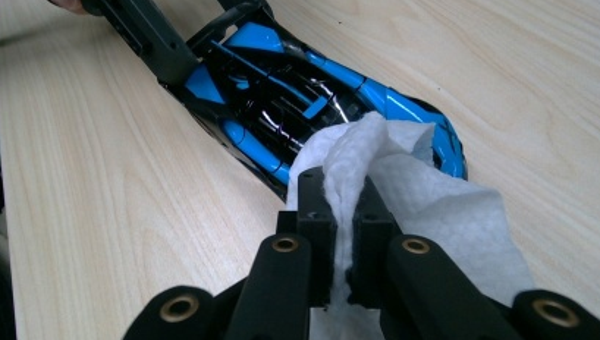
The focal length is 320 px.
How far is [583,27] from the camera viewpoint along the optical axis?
16.3 centimetres

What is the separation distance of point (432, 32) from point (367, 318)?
163mm

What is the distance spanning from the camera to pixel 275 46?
0.155 m

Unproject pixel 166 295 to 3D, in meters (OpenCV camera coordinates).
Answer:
(-0.024, 0.023, 0.058)

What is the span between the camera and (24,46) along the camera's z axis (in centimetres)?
25.7

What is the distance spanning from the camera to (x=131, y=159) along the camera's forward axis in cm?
17.7

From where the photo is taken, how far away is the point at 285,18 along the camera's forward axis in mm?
211

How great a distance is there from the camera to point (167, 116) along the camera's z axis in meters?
0.188

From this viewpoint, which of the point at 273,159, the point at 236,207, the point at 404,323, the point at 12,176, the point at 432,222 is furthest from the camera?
the point at 12,176

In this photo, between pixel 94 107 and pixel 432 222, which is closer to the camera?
pixel 432 222

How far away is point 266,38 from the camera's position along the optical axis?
0.518 feet

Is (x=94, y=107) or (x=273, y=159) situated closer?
(x=273, y=159)

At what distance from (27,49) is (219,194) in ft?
0.764

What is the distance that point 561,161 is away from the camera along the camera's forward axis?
0.433 ft

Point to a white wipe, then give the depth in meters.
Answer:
(399, 185), 0.096 meters

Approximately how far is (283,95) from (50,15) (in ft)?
0.877

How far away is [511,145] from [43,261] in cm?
22.8

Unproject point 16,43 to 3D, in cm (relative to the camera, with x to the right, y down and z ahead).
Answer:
(-23.5, -10.5, 26.2)
